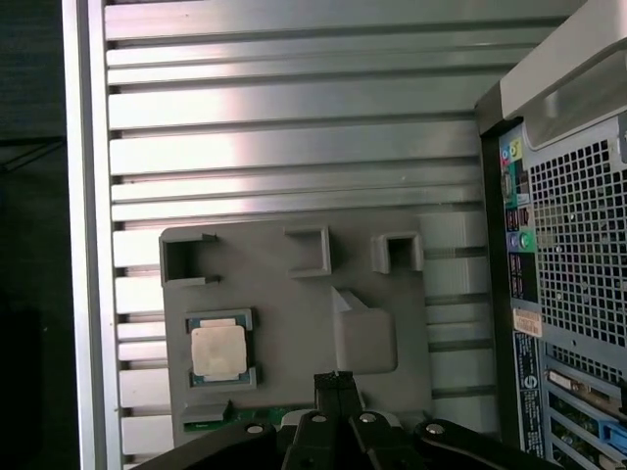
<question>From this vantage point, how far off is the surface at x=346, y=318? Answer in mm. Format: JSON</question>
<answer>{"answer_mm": 188}</answer>
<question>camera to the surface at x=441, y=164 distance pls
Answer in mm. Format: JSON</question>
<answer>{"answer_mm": 336}</answer>
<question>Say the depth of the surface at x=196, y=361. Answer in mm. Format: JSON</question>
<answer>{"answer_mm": 308}</answer>
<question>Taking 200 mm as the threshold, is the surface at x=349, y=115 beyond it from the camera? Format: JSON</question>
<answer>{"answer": true}</answer>
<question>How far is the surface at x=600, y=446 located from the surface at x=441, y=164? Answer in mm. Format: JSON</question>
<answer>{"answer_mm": 230}</answer>
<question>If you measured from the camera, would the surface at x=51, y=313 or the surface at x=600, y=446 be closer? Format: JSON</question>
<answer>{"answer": "surface at x=600, y=446"}</answer>
